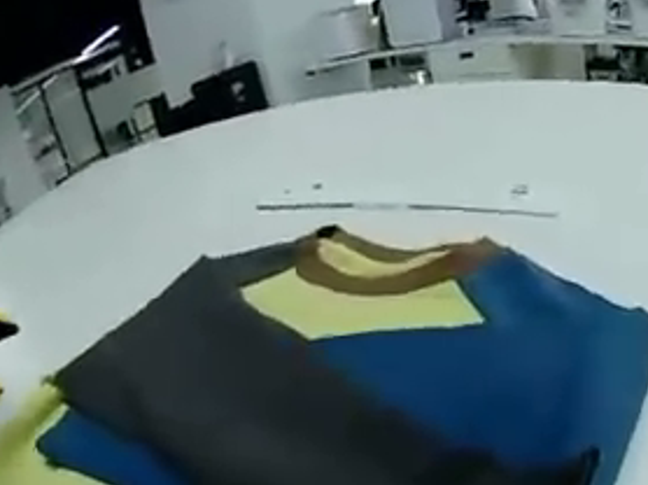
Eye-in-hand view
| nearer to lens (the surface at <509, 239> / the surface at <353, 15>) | The surface at <509, 239>. |
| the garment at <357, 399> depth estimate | 198 mm. |
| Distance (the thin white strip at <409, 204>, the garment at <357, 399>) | 228 mm. |
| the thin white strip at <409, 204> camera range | 396 mm. |
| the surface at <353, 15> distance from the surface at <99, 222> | 2113 mm. |
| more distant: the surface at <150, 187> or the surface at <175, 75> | The surface at <175, 75>. |
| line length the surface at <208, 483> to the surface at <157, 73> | 3533 mm. |
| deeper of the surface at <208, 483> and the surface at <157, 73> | The surface at <157, 73>. |
